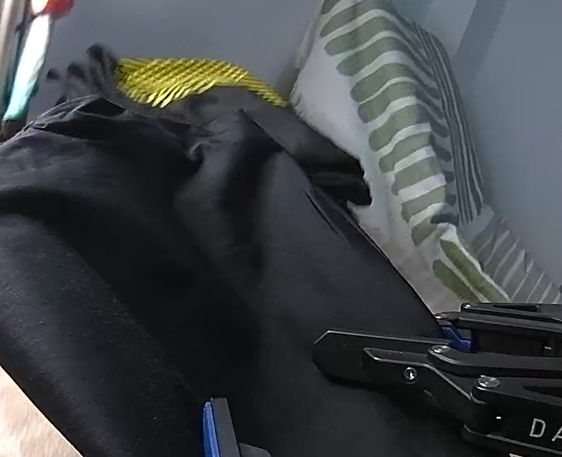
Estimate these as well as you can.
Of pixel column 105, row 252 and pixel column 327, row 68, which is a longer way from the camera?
pixel column 327, row 68
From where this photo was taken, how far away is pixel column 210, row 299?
about 16 cm
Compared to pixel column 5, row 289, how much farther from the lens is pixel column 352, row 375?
about 6 cm
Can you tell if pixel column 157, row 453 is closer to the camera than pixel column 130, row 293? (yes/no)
yes
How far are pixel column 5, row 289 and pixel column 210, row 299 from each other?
about 8 cm
